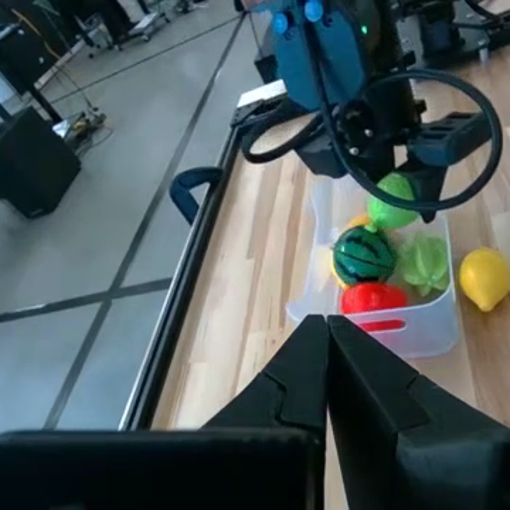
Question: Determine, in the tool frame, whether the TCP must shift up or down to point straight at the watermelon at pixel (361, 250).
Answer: It's down in the gripper's frame.

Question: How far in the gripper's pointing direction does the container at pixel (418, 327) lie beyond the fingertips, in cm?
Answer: Around 22.9 centimetres to go.

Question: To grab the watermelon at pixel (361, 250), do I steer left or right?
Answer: Right, I think.

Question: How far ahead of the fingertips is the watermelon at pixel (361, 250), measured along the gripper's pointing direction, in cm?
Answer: 29.7 centimetres.

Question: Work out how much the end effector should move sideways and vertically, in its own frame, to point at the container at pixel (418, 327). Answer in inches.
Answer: The gripper should go 3.6 inches right and 4.8 inches down.

